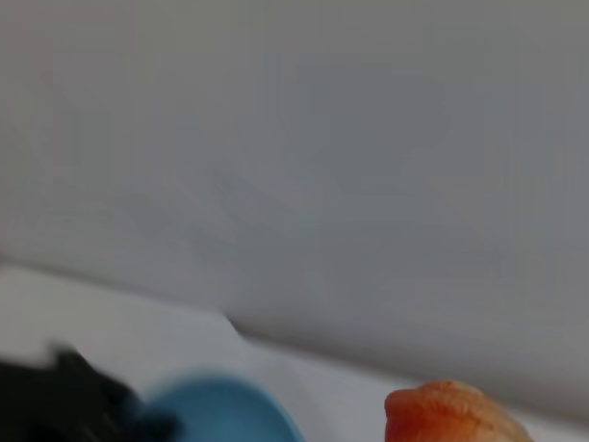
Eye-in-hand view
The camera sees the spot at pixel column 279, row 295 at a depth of 53.4 centimeters.
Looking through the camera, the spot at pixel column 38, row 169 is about 59.1 centimeters away.
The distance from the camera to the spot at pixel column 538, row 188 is 35.8 centimeters.
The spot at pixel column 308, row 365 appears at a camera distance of 53.0 centimeters.
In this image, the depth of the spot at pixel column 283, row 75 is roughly 38.3 centimeters.
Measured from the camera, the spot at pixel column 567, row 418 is 44.9 centimeters away.
